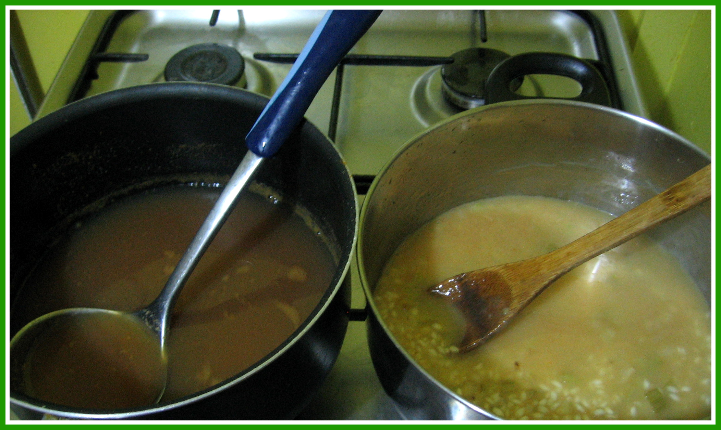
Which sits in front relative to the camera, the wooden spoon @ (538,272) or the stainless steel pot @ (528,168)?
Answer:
the wooden spoon
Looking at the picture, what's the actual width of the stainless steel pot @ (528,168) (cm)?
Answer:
21.7 cm
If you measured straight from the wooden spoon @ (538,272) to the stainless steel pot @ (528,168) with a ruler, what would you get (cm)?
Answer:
10.5 cm
